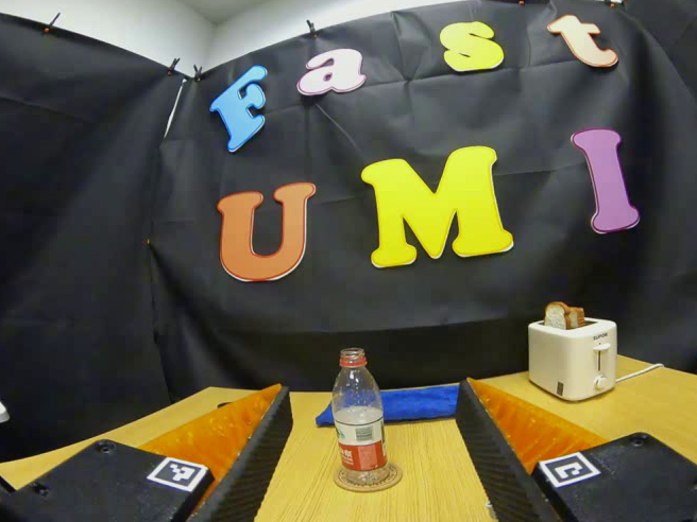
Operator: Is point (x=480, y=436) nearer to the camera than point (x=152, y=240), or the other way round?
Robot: Point (x=480, y=436).
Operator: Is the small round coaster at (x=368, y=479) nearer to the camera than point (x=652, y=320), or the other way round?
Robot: The small round coaster at (x=368, y=479).
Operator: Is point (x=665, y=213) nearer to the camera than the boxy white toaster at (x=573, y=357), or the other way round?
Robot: The boxy white toaster at (x=573, y=357).
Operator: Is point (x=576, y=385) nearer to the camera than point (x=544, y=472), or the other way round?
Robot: Point (x=544, y=472).
